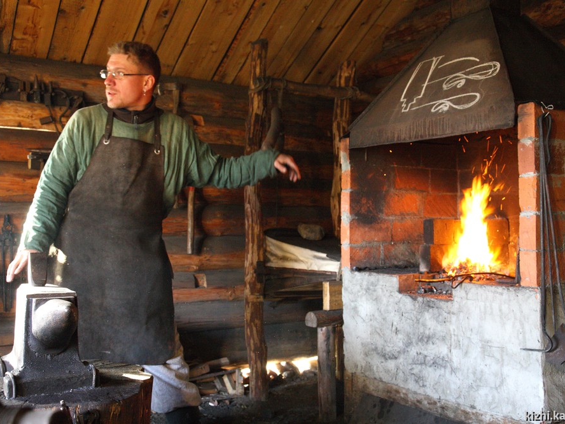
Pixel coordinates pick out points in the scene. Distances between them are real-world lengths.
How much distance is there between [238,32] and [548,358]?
3.42m

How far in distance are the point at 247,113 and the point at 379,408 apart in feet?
8.67

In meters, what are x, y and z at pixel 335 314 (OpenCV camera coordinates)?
(0.34, 0.66, 3.94)

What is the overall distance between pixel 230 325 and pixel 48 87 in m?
2.42

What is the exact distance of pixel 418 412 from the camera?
11.3ft

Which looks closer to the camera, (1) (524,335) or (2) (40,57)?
(1) (524,335)

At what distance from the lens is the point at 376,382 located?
3729 mm

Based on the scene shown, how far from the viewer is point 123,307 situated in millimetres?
2946

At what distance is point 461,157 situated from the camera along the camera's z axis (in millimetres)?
4304

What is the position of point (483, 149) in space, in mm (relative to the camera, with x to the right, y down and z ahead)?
(1385, -427, 4228)

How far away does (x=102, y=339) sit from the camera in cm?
292

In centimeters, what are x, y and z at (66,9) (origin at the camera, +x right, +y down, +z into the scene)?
(-151, -142, 434)

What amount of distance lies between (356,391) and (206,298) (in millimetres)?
1798

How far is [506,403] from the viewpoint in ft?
9.72

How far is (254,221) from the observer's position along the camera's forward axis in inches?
186

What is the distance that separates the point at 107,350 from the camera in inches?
115

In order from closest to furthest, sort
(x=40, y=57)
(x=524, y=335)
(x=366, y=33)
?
(x=524, y=335), (x=40, y=57), (x=366, y=33)

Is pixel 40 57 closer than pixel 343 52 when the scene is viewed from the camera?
Yes

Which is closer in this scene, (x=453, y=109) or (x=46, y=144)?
(x=453, y=109)

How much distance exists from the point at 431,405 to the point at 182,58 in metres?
3.25

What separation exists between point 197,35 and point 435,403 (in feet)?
10.6

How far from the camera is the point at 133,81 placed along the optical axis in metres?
2.99

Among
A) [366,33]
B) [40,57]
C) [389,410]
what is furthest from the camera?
[366,33]
